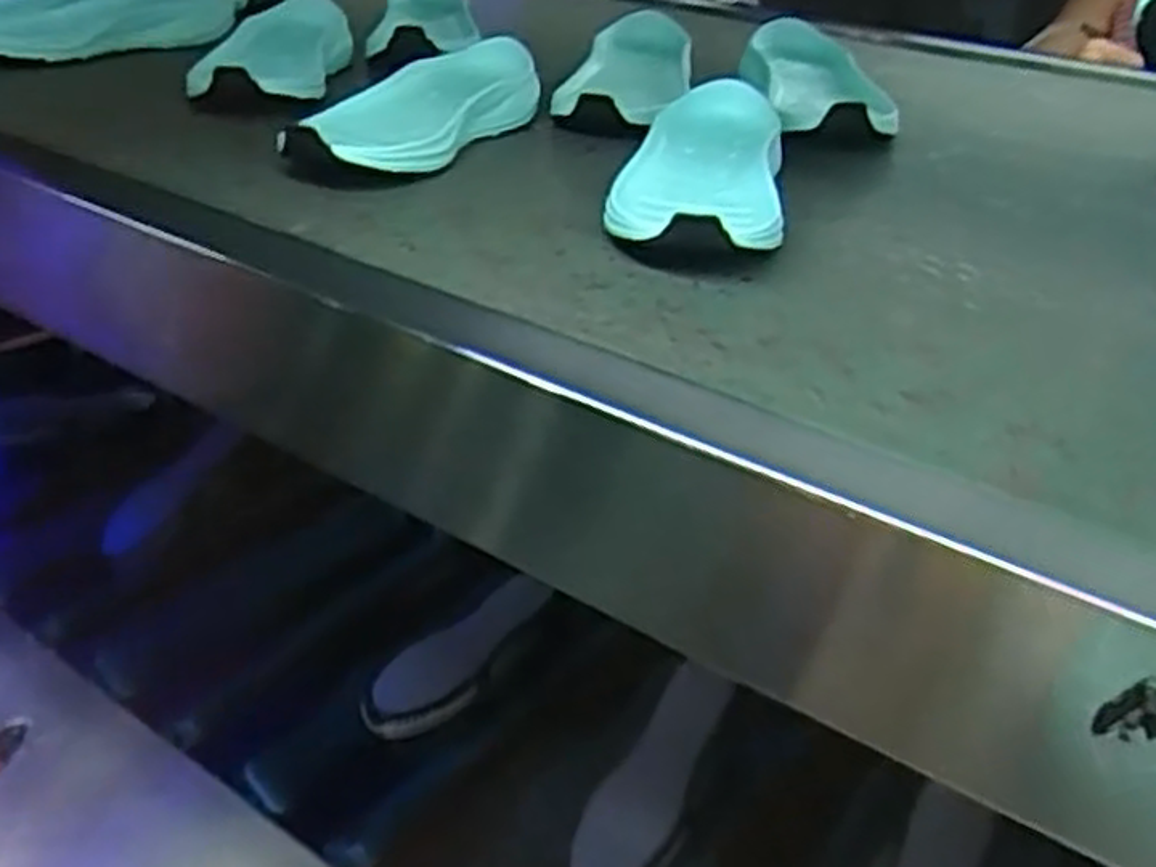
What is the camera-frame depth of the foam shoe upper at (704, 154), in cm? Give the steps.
Opposite edges: (602, 211), (782, 211)
Actual span across the line of sight ≈ 10.0 cm
Apparent span = 782 - 602 = 180 px
Focal length ≈ 1090 px
Distance from the camera = focal length · actual span / apparent span = 1090 · 10.0 / 180 = 60.6 cm
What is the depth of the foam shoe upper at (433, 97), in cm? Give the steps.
Opposite edges: (334, 157), (531, 54)
Actual span across the line of sight ≈ 13.9 cm
Apparent span = √((531 - 334)² + (157 - 54)²) = 222 px
Distance from the camera = focal length · actual span / apparent span = 1090 · 13.9 / 222 = 68.2 cm
